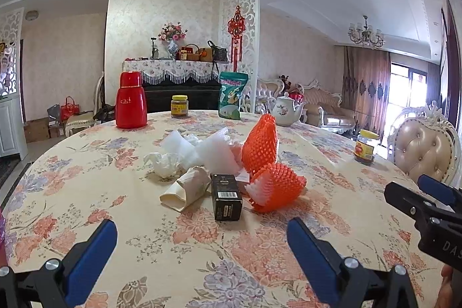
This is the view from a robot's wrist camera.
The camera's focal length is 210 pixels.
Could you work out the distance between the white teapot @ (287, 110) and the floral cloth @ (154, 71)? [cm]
204.5 cm
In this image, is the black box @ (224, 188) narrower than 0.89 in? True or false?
false
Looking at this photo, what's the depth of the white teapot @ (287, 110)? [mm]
914 mm
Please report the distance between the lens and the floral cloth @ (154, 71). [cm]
241.2 cm
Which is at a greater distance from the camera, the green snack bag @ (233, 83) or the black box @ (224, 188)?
the green snack bag
